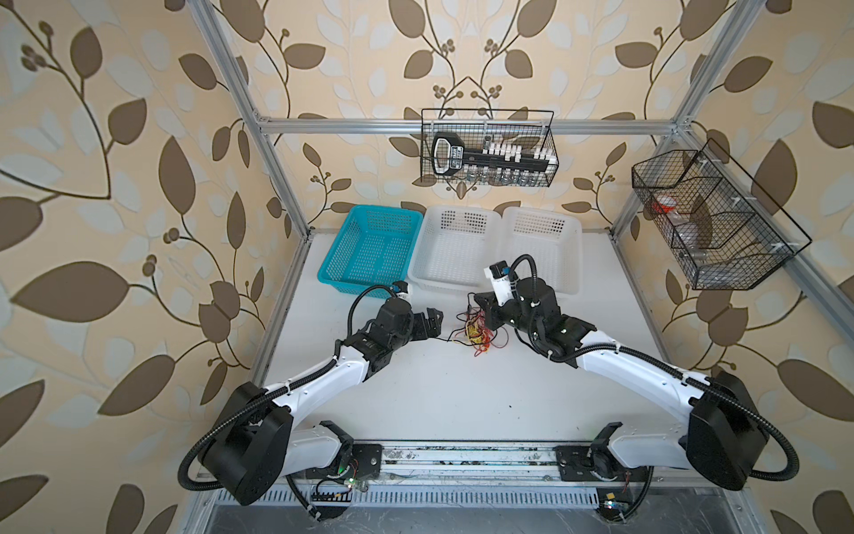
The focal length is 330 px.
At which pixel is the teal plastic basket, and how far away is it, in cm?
(375, 248), 117.6 cm
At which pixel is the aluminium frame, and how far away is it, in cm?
(276, 163), 102.8 cm
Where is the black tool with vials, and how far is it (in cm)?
(500, 162), 83.8 cm
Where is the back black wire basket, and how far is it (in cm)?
(459, 146), 83.1 cm
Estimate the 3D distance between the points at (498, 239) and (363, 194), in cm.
49.2
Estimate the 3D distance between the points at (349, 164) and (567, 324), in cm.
80.4
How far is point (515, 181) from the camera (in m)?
0.90
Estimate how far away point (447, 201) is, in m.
1.15
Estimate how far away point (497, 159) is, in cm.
84.4
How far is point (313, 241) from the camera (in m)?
1.21
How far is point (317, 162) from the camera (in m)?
1.04
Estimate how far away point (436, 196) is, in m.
1.14
